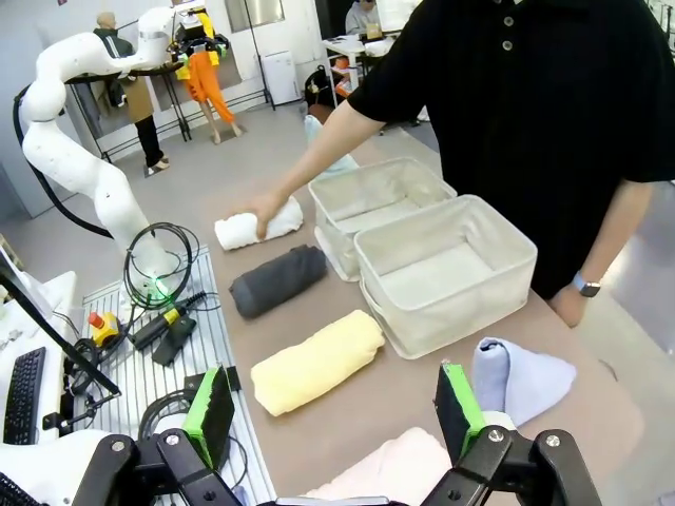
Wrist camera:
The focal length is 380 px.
Query: Need to know how long the yellow roll is before moving on. Answer in millimeters. Roughly is fine.
Result: 237 mm
Query: need width of the yellow roll
Answer in millimeters. Roughly is fine.
Result: 90 mm
